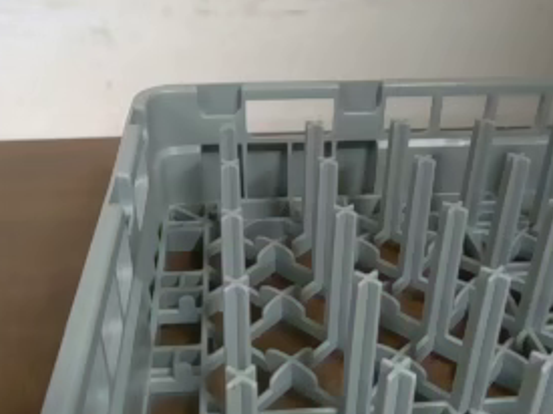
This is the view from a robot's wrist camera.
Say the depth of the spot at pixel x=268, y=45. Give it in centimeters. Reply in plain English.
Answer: In this image, the depth of the spot at pixel x=268, y=45 is roughly 58.4 centimeters.
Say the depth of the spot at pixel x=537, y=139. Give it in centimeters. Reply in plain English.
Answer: The camera is separated from the spot at pixel x=537, y=139 by 45.2 centimeters.
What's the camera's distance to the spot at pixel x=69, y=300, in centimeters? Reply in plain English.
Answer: The spot at pixel x=69, y=300 sits 40.3 centimeters from the camera.
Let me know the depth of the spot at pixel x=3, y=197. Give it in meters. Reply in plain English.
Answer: Looking through the camera, the spot at pixel x=3, y=197 is about 0.514 meters away.
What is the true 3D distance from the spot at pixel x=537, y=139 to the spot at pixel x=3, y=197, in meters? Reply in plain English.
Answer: distance from the spot at pixel x=537, y=139 to the spot at pixel x=3, y=197 is roughly 0.404 meters
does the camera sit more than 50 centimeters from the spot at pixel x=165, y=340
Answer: No.
